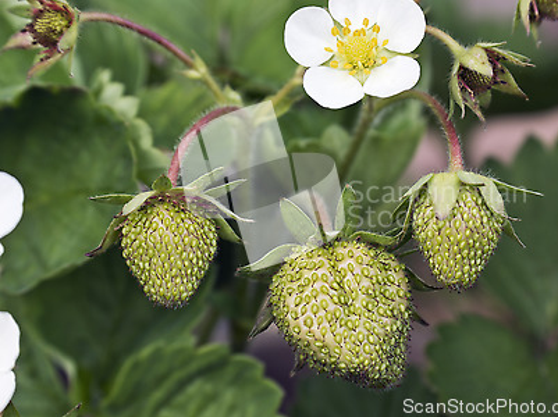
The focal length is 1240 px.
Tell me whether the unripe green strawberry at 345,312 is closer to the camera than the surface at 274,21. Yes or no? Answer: yes
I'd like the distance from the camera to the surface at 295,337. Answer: 17.0 cm
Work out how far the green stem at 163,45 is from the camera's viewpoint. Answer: 18.8 cm
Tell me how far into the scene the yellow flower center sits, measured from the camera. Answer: 18.6 cm
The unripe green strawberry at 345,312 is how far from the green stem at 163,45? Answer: 5.1 cm
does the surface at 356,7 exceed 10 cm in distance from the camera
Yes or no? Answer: yes
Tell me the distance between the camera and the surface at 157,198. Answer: 17.4 cm
